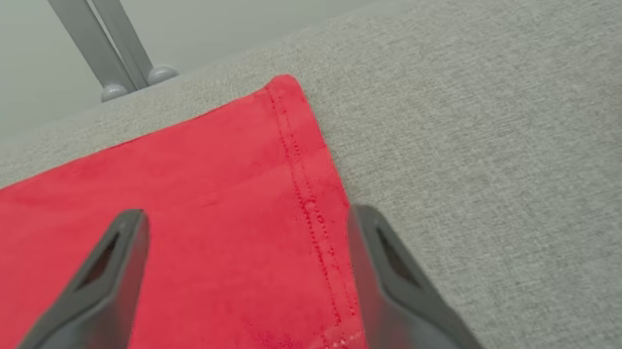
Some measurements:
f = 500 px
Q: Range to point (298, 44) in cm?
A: 31.7 cm
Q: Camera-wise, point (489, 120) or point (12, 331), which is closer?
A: point (12, 331)
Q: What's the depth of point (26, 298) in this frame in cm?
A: 19.7 cm
